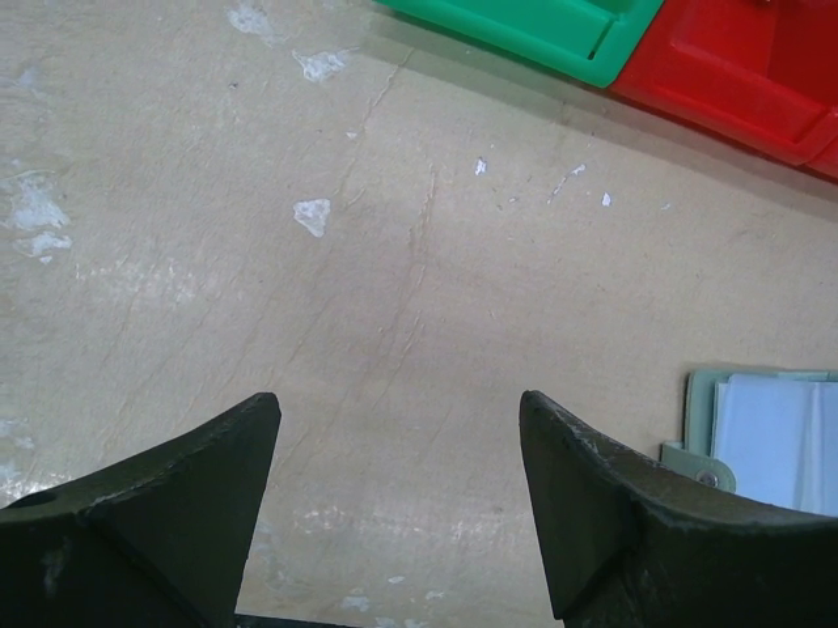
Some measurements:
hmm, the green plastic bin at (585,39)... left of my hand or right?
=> right
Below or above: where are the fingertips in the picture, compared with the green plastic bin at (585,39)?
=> below
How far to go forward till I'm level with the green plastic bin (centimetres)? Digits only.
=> 16
